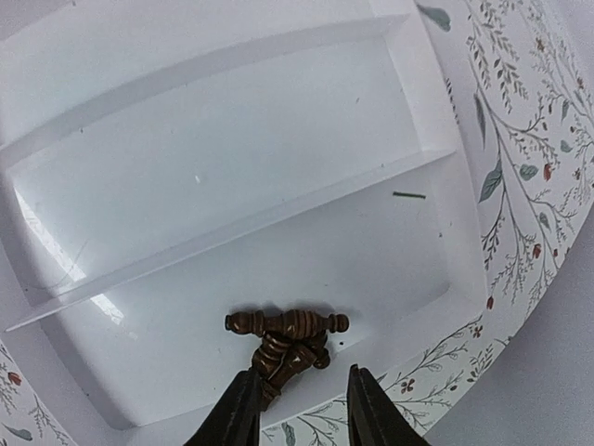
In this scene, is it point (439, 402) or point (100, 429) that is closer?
point (100, 429)

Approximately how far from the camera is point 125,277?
14.2 centimetres

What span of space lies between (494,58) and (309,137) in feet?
0.576

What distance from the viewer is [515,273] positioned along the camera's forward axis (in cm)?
23.0

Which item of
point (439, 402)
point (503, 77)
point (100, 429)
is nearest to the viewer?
point (100, 429)

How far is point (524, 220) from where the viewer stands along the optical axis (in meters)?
0.225

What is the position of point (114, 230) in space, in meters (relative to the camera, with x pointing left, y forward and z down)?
(0.095, 0.145, 0.005)

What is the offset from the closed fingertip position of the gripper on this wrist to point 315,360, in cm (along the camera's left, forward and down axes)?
(-0.8, 7.5, 2.7)

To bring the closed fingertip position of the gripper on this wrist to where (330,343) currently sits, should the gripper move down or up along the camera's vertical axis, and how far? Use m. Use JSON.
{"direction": "down", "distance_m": 0.023}

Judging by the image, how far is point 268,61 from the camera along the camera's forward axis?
154mm

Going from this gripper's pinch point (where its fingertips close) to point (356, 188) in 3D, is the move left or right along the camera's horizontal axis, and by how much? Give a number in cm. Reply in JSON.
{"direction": "right", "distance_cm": 3.0}

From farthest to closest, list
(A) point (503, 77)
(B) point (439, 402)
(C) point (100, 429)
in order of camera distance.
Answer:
(B) point (439, 402) > (A) point (503, 77) > (C) point (100, 429)

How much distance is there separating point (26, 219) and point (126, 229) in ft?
0.210

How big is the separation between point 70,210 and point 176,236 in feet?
0.203

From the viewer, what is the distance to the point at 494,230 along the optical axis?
0.214m

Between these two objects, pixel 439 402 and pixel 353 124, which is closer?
pixel 353 124

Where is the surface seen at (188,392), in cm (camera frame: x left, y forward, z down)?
(6.7, 16.6, 10.5)

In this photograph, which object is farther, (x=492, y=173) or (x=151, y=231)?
(x=492, y=173)

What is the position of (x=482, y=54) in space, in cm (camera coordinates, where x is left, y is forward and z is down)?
(-14.2, 19.3, -12.8)

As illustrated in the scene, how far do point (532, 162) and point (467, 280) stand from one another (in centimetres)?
13.3

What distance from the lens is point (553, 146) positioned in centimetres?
22.8

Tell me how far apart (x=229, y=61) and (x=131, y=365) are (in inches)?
7.06

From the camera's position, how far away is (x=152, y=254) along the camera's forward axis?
152mm

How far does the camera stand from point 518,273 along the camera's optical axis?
0.231 metres

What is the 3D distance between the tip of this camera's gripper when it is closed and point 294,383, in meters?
0.095

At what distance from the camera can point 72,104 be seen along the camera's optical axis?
13.0 cm

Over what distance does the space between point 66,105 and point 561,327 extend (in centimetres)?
45.5
